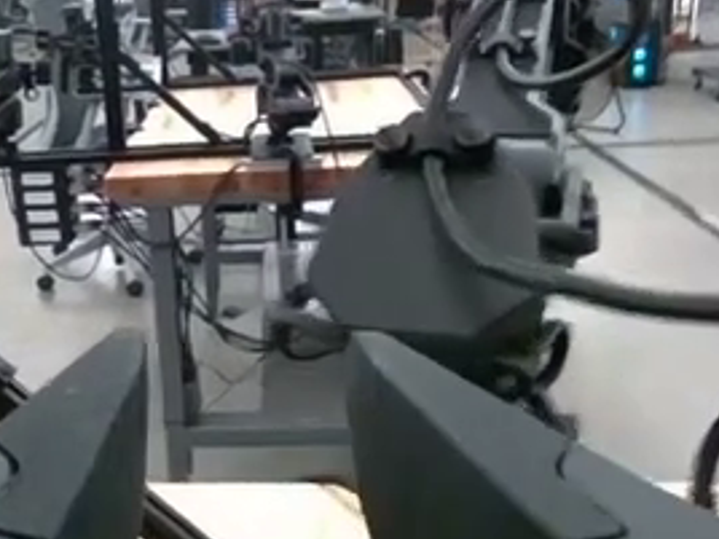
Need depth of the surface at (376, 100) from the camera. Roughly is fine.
223 centimeters.
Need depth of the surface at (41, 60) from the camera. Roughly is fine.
198 centimeters.
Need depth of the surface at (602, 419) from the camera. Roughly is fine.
251 centimeters.
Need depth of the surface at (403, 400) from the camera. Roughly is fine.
9 centimeters.
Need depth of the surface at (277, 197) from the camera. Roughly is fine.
175 centimeters.
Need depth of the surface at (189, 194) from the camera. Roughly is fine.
174 centimeters.
